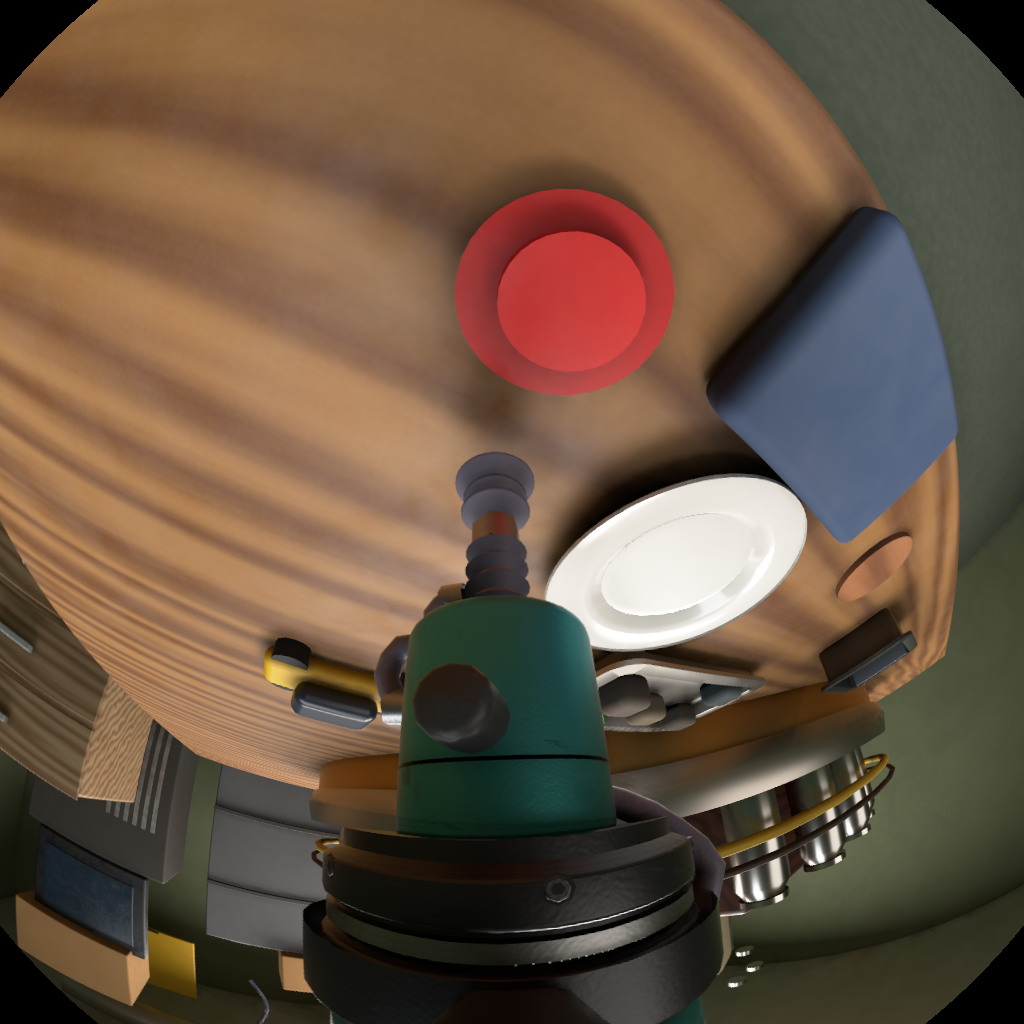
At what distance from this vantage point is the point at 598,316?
91mm

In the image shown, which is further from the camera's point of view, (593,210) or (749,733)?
(749,733)

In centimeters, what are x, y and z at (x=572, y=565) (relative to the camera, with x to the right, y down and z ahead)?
(2.5, 2.3, 16.5)

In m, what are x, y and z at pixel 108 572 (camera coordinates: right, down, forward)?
(-0.302, 0.045, 0.184)

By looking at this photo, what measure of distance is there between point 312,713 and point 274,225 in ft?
0.955

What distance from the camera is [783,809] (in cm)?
46.9

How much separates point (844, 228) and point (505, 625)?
0.497 feet

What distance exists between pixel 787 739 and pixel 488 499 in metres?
0.535

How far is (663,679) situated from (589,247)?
1.069 feet

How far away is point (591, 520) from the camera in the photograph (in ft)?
0.540

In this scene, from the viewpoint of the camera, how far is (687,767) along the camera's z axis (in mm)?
362

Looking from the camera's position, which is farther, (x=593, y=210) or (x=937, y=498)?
(x=937, y=498)

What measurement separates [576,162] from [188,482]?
0.190 meters

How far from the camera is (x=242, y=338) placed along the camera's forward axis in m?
0.099

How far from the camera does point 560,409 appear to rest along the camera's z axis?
12.7 cm

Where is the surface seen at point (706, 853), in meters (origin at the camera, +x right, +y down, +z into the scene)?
(0.034, 0.059, 0.045)

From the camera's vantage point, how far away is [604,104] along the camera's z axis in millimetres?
60

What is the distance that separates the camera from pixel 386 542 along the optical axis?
16.9cm

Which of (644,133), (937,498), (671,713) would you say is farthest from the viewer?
(671,713)

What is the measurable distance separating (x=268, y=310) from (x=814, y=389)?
0.172 meters

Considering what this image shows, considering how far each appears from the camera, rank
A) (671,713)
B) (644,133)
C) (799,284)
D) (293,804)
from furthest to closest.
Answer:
(293,804) > (671,713) > (799,284) > (644,133)

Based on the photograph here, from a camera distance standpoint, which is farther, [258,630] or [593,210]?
[258,630]

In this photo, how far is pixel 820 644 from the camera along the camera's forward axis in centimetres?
31.8
